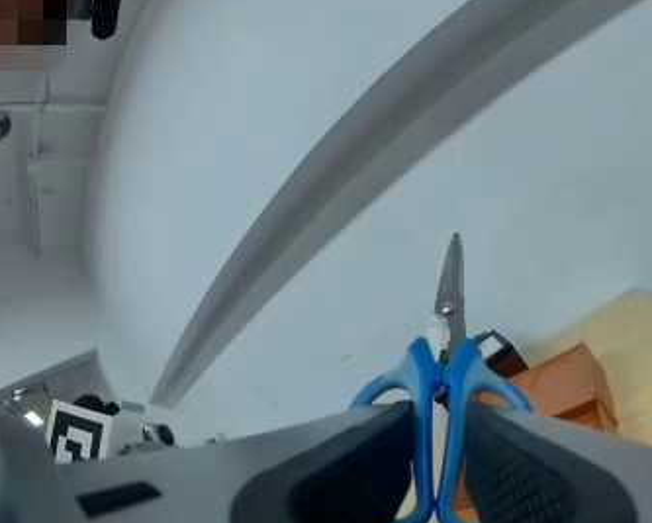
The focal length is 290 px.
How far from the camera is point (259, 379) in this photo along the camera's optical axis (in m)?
1.502

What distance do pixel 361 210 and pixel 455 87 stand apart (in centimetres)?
44.9

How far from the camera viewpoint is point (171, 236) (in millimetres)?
1395

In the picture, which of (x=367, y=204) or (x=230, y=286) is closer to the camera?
(x=367, y=204)

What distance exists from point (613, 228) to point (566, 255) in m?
0.137

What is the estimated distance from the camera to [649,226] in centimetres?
40.7

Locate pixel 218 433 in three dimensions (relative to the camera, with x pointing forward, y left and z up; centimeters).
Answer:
(212.1, 86.5, -124.6)

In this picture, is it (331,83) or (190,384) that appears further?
(190,384)

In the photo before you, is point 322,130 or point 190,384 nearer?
point 322,130

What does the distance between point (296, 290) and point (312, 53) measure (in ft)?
2.609

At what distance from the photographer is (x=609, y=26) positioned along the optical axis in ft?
1.187

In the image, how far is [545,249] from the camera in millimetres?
587

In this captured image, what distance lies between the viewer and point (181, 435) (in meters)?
2.760

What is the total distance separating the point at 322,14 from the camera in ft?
2.289

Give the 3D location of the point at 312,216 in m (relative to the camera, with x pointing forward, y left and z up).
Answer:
(1.034, 0.049, 0.152)

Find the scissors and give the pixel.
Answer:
(439, 384)

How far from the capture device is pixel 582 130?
47.1cm

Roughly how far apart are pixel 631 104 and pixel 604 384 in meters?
0.637
